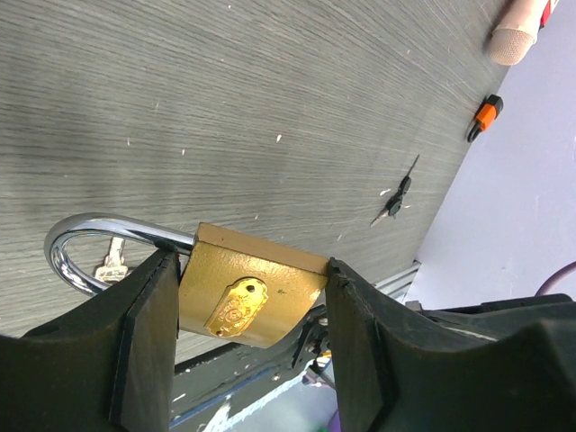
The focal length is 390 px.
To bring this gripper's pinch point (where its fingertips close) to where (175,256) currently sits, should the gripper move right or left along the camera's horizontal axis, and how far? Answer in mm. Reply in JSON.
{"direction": "left", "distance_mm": 29}

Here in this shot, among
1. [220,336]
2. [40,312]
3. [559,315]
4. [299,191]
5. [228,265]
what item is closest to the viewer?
[228,265]

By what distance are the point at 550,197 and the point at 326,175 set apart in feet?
1.610

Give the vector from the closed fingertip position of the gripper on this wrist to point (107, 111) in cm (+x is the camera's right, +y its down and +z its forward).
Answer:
(-7.1, -6.6, 2.3)

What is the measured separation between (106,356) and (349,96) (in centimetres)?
29.3

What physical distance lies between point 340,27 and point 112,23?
0.547ft

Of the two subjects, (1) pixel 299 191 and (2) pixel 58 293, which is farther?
(1) pixel 299 191

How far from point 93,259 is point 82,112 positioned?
0.079 meters

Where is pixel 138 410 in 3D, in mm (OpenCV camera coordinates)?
(-33, 43, 84)

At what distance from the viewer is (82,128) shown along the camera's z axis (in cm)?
16.6

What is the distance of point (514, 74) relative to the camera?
0.664 m

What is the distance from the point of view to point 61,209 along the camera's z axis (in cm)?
17.5

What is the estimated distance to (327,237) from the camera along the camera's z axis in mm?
408

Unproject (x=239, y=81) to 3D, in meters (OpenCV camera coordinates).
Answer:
(-0.028, -0.078, 0.223)

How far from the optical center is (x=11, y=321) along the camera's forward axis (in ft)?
0.589

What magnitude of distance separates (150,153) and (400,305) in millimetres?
152

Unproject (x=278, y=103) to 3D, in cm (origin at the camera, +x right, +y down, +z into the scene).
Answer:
(-0.7, -7.5, 25.8)

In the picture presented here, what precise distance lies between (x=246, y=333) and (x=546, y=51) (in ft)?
2.352

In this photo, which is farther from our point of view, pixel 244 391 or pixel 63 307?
pixel 244 391

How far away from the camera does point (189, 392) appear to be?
0.337 meters

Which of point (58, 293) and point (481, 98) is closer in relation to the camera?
point (58, 293)

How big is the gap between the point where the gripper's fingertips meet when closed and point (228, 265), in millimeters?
19

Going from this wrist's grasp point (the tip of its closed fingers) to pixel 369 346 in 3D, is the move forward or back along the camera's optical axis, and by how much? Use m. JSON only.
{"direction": "back", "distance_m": 0.063}

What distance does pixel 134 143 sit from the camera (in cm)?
18.9

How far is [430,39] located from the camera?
38.4 cm

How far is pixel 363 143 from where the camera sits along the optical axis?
37.5 centimetres

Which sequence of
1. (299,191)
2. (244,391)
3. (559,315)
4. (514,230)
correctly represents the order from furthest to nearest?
(514,230), (244,391), (299,191), (559,315)
